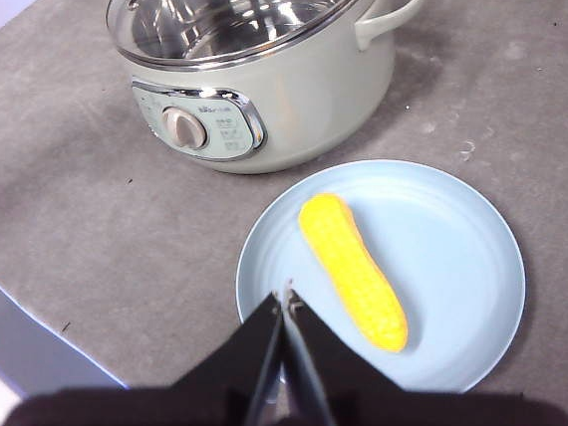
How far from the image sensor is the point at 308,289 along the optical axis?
347mm

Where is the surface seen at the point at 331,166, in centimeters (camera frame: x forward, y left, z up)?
(41.6, -4.4, 4.3)

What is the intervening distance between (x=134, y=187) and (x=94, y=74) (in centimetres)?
23.5

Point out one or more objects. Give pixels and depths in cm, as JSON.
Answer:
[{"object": "plate", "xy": [454, 267], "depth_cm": 33.0}, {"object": "corn", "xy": [353, 269], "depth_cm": 32.2}]

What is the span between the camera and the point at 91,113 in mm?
552

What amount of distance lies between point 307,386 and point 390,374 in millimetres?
233

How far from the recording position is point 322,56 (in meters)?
0.32

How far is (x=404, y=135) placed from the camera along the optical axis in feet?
1.37

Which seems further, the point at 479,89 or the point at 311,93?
the point at 479,89

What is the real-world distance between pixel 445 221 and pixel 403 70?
19.2 centimetres

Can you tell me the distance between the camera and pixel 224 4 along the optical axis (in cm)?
47.1

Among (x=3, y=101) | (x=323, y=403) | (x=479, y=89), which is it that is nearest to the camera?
(x=323, y=403)

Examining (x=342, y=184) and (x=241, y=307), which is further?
(x=342, y=184)

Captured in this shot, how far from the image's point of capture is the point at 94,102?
0.56m

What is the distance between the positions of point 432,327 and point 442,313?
0.52 inches

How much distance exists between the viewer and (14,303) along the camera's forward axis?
41.4cm

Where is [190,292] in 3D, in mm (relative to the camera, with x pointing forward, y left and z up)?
(374, 78, -66)

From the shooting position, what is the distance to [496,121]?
0.40 meters
